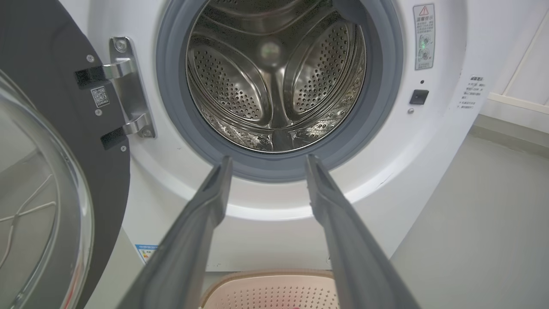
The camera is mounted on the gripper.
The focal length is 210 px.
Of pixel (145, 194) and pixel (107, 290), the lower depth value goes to pixel (145, 194).
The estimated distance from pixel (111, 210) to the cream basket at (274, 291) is 350 millimetres.
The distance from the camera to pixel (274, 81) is 684 millimetres.
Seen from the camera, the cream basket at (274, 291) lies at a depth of 440 millimetres.
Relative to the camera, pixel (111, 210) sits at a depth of 276 millimetres.
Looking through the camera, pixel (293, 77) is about 680 millimetres away.
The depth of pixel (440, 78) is 298 millimetres.
